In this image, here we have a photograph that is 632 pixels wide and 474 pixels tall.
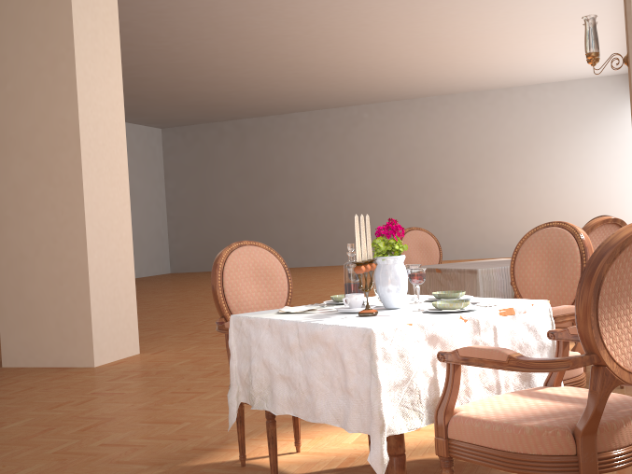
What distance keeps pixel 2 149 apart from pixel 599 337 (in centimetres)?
571

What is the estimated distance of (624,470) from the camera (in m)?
3.09

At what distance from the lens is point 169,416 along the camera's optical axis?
446 cm

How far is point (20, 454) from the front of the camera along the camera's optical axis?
151 inches

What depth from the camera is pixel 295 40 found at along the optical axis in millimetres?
13235

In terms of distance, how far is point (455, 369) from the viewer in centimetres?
227

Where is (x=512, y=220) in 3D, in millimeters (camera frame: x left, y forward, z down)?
(-4638, 19644, -387)

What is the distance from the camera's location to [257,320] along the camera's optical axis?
2776 mm

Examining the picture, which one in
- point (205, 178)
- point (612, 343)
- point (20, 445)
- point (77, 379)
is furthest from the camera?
point (205, 178)

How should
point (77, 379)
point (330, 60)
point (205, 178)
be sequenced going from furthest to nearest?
point (205, 178), point (330, 60), point (77, 379)

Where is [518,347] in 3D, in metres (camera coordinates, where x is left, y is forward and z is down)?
(-0.64, 2.65, 0.35)

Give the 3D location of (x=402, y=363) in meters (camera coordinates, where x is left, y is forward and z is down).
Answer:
(-0.25, 2.35, 0.36)

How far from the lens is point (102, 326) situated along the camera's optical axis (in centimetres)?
652

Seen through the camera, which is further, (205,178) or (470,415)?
(205,178)

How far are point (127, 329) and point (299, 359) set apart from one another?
4.54 meters

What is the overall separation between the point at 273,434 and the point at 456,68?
47.7ft

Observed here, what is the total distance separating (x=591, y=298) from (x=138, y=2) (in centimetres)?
953

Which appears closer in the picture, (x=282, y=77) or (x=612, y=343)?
(x=612, y=343)

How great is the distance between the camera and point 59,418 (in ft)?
15.0

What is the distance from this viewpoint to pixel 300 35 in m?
12.9

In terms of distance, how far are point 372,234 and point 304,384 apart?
18.3 metres

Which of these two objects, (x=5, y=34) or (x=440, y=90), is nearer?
(x=5, y=34)

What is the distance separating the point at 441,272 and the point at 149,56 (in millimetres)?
9830
